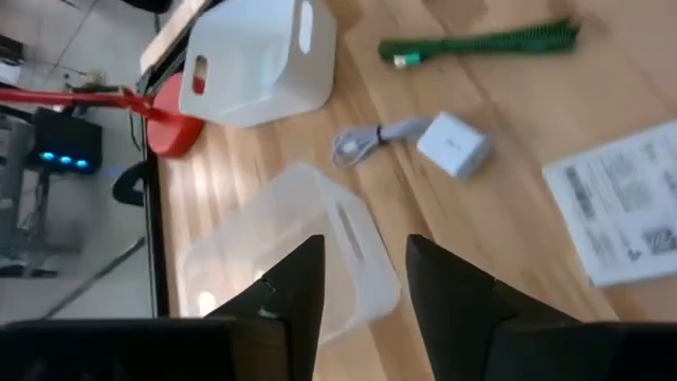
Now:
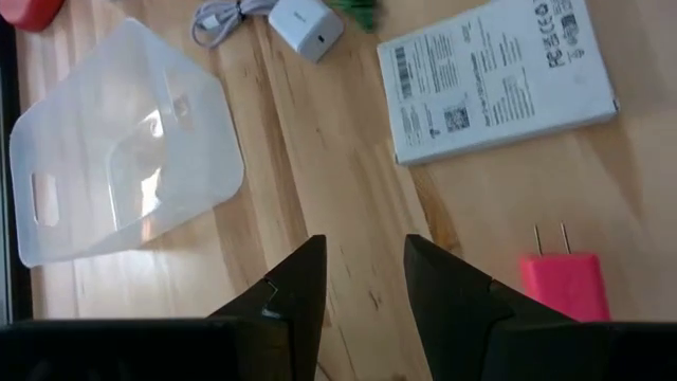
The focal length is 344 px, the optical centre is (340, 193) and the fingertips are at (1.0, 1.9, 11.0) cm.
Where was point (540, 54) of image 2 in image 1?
out of view
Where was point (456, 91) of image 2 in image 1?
[651, 211]
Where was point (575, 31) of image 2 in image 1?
out of view
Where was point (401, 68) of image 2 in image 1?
[576, 188]
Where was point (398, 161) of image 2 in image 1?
[593, 283]
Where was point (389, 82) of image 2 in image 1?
[565, 203]
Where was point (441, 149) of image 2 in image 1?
[646, 271]
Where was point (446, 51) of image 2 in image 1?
[629, 170]
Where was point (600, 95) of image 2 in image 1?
out of view
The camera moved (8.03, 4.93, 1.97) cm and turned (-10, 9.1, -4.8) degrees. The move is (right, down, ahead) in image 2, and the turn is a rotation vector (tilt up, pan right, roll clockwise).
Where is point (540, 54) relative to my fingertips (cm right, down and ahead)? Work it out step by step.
In image 1: out of view, so can't triangulate
Depth by eye ≈ 18.8 cm
Right of the camera = (x - centre x) · depth / focal length = (540 - 340) · 18.8 / 344 = 10.9 cm
Down from the camera = (y - centre y) · depth / focal length = (54 - 193) · 18.8 / 344 = -7.6 cm
From the fingertips = (right, down, depth) - fingertips = (10.9, -7.6, 18.8) - (1.0, 1.9, 11.0) = (9.9, -9.5, 7.8) cm
Would closing now pinch that exact spot? no
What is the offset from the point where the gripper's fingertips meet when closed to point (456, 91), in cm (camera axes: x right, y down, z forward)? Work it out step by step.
In image 1: (651, 211)
Lens distortion: small
Without the rotation = (651, 211) rotated by (10, -9.1, 4.8) degrees = (564, 173)
Shift in x = 564 - 456 = 108 px
Pixels from centre = 564 - 340 = 224 px
Depth = (focal length · move right - pixels from centre · move ahead) / shift = (344 · 8.03 - 224 · 1.97) / 108 = (2762.32 - 441.28) / 108 = 2321.04 / 108 = 21.5 cm
Right of the camera = (x - centre x) · depth / focal length = (456 - 340) · 21.5 / 344 = 7.2 cm
Down from the camera = (y - centre y) · depth / focal length = (91 - 193) · 21.5 / 344 = -6.4 cm
From the fingertips = (right, down, depth) - fingertips = (7.2, -6.4, 21.5) - (1.0, 1.9, 11.0) = (6.2, -8.3, 10.5) cm
Would closing now pinch that exact spot? no
